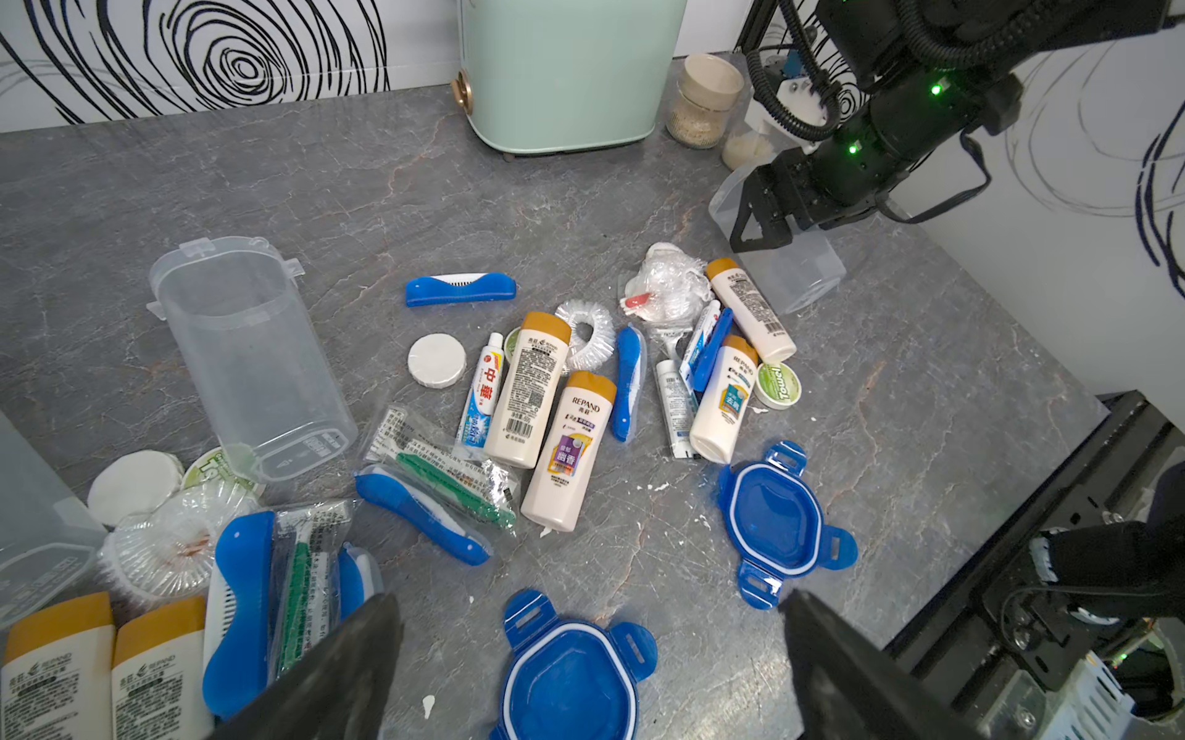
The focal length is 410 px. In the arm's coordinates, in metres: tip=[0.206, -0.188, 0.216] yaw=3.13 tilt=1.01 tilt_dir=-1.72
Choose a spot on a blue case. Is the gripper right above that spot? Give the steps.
Blue case: pixel (577, 669)
Where the gripper would land: (521, 621)
Gap right in the image ≈ 0.037 m
Gap up in the image ≈ -0.026 m
Image right, in the arm's axes = (cos(yaw), sin(yaw)) = (cos(3.13), sin(3.13)) = (-1.000, 0.012)
Image up, in the arm's axes = (-sin(yaw), cos(yaw)) = (-0.012, -1.000)
Move = gap right × image right + gap up × image up = 0.037 × (-1.000, 0.012) + (-0.026) × (-0.012, -1.000) = (-0.037, 0.026) m
Goal = tip + move = (0.206, -0.188) + (-0.037, 0.026) = (0.169, -0.162) m
Distance to move = √((-0.037)² + 0.026²) = 0.045 m
Lined up (within 0.02 m)? 0.045 ≥ 0.02, so no
